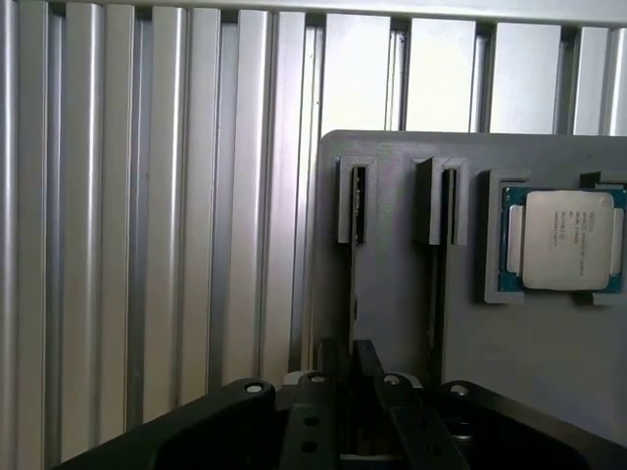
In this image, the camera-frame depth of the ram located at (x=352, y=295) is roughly 173 mm.
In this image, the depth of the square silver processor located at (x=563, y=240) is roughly 161 mm.
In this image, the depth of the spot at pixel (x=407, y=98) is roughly 180 mm.
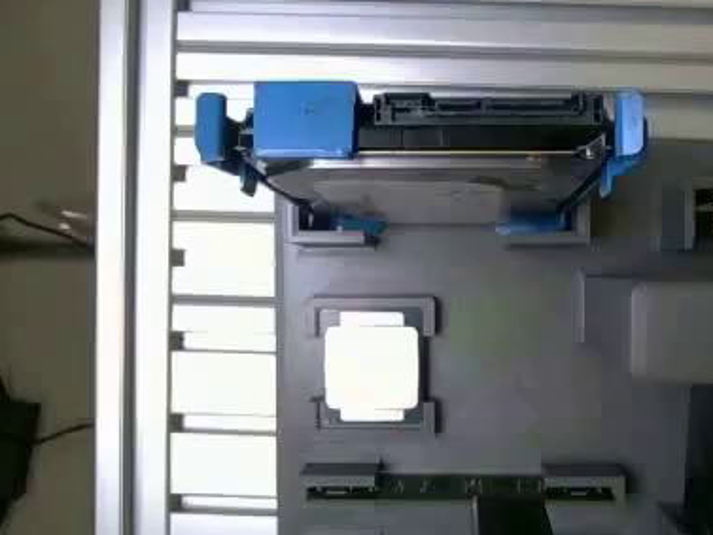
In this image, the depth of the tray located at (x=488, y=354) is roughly 338 mm.
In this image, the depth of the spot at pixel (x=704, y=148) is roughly 332 mm.
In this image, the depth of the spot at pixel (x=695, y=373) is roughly 196 mm.
